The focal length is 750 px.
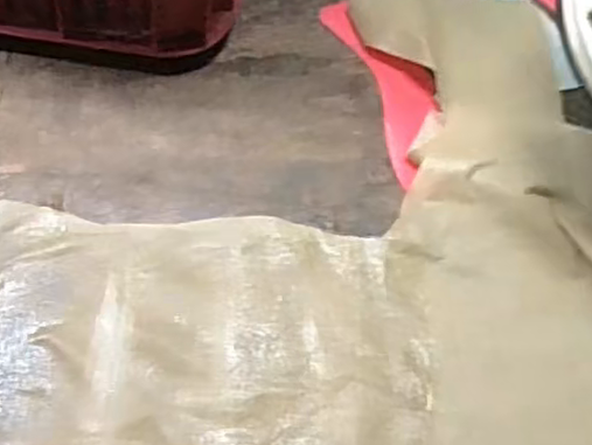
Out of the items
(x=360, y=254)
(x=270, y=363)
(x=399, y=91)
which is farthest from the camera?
(x=399, y=91)

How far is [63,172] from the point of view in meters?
0.516

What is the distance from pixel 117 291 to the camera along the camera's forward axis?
0.475 m

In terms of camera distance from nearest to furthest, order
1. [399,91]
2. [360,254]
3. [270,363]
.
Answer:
1. [270,363]
2. [360,254]
3. [399,91]

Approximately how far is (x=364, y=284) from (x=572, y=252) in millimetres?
133

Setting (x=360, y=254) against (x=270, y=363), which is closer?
(x=270, y=363)

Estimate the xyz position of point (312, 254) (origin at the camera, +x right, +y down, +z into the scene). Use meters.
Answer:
(0.009, 0.021, 0.514)

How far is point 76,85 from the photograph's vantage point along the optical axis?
552mm

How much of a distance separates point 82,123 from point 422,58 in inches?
10.05

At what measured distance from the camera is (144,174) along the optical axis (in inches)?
20.71

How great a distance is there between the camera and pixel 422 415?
1.540 feet

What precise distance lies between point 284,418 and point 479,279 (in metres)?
0.158

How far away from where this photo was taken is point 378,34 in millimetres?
603

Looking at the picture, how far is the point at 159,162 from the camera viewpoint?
20.98 inches

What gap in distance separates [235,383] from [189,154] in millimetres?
174

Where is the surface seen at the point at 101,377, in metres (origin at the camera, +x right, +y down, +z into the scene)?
(-0.119, 0.095, 0.443)

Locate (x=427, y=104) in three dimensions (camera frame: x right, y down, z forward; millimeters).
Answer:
(93, -86, 582)

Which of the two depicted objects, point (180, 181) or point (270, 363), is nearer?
point (270, 363)

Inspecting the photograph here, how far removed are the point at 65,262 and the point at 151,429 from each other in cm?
12.6

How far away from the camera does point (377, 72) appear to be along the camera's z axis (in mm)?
598

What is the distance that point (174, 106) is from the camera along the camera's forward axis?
55.7 centimetres

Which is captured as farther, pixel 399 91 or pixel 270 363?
pixel 399 91

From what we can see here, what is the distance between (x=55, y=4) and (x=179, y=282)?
0.749 feet
